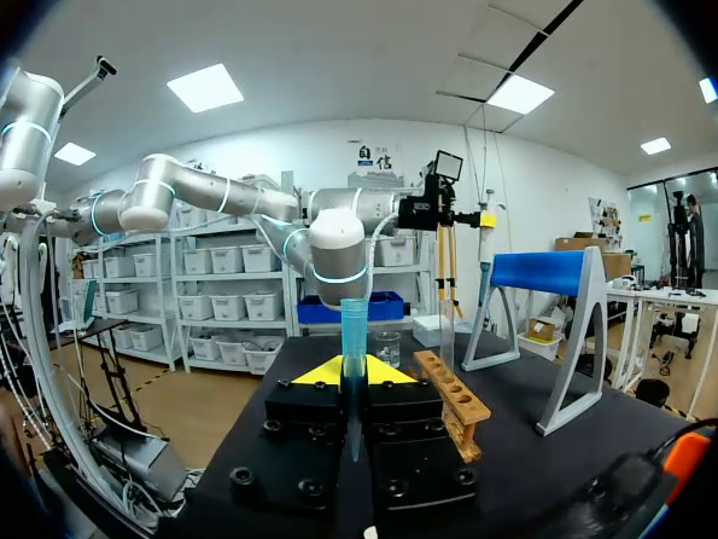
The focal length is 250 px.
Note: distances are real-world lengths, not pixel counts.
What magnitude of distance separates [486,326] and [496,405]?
2577mm

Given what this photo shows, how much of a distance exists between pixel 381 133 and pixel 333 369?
292.7 centimetres

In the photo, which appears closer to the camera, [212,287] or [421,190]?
[421,190]

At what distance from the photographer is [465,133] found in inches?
103.69

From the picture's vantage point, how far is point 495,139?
8.752ft

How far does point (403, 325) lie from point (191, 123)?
3.19m

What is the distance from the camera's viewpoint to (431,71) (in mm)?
1671

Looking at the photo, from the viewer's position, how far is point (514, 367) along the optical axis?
19.13 inches

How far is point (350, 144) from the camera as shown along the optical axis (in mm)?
2543

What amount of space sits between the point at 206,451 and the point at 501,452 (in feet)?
4.93

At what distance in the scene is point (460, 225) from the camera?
102.55 inches

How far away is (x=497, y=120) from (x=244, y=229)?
3067mm

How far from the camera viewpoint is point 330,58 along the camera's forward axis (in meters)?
1.51

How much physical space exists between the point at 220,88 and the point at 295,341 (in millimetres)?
2241

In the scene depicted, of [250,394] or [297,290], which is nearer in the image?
[250,394]

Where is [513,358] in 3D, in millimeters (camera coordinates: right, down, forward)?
(389, 224, 528)

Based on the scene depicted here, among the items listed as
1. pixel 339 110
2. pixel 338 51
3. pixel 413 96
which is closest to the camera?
pixel 338 51

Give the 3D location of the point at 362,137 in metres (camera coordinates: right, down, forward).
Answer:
(0.043, -1.460, 2.551)

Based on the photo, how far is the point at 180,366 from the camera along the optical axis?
2050 mm

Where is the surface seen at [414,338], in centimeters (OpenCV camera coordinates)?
(18.5, 23.1, 81.3)

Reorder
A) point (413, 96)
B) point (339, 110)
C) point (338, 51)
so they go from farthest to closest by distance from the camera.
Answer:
1. point (339, 110)
2. point (413, 96)
3. point (338, 51)

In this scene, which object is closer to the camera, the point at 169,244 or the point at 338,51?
the point at 338,51

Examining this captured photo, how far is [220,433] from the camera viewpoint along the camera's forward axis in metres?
1.17
